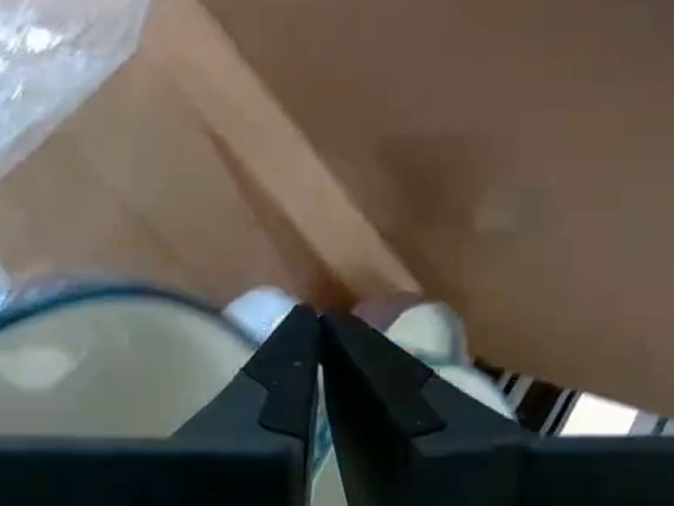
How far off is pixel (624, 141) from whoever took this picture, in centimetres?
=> roughly 13.4 centimetres
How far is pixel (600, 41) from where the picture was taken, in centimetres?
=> roughly 11.9 centimetres
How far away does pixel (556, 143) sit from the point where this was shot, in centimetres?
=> roughly 14.7 centimetres
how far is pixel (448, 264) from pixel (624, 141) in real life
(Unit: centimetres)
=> roughly 10.9 centimetres
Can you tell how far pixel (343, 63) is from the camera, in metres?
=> roughly 0.176 metres
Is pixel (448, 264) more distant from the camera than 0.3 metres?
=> no
